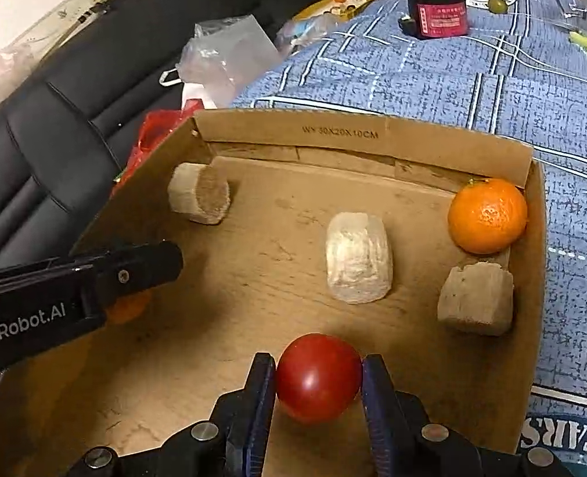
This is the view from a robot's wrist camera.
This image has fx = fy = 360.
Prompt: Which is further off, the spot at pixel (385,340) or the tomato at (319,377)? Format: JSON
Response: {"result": "spot at pixel (385,340)"}

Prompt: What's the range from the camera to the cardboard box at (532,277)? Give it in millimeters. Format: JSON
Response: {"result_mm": 108}

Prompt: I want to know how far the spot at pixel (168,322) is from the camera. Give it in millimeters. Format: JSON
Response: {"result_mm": 168}

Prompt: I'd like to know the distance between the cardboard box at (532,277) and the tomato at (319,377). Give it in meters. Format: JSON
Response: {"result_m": 0.085}

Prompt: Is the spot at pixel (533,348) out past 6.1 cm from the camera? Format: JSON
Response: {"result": true}

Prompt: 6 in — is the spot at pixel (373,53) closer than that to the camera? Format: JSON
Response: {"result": false}

